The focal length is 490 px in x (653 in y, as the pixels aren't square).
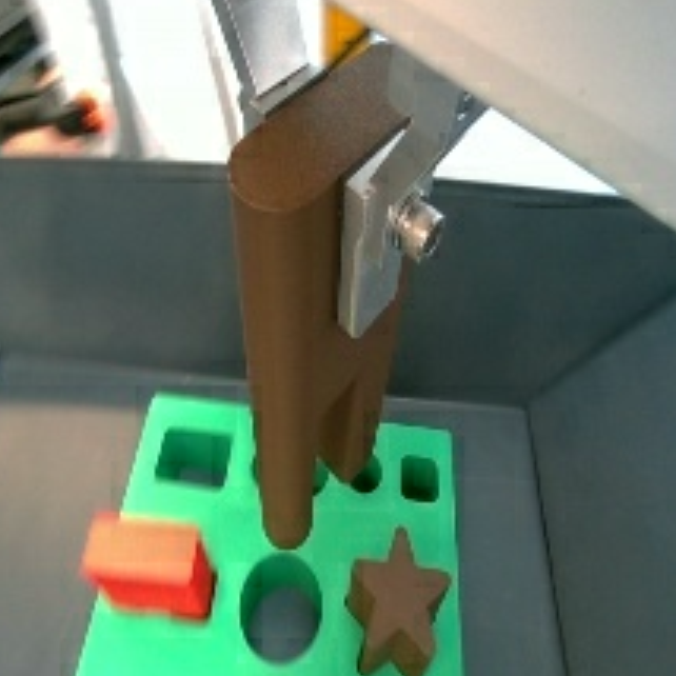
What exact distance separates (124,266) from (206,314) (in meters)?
0.073

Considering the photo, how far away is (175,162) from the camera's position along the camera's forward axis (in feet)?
1.159

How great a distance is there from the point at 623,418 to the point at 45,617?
438mm

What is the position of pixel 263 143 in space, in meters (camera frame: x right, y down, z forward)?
(-0.018, -0.036, 0.122)

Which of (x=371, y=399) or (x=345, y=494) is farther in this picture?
(x=345, y=494)

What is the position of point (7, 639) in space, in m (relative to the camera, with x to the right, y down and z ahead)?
(-0.236, 0.162, 0.329)

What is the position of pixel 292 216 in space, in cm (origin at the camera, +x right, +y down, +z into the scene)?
(-1.0, -2.0, 11.0)

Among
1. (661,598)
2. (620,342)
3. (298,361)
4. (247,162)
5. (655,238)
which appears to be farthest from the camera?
(620,342)

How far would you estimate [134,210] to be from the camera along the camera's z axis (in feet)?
1.211

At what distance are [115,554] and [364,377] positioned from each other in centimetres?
17.2

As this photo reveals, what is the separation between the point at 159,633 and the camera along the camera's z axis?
0.292m

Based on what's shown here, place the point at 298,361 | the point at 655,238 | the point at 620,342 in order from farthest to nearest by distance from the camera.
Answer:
the point at 620,342 > the point at 655,238 > the point at 298,361

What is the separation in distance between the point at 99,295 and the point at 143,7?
0.181 metres

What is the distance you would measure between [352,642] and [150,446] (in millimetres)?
177

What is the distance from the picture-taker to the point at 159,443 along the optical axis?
1.166ft

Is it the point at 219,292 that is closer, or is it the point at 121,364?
the point at 219,292

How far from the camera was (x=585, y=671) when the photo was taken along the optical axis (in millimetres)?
328

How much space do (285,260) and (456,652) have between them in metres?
0.252

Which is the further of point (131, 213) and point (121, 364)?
point (121, 364)

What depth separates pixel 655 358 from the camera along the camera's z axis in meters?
0.374

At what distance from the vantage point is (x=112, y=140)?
15.66 inches

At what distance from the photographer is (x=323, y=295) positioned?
0.136 meters

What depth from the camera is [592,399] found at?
39.9cm
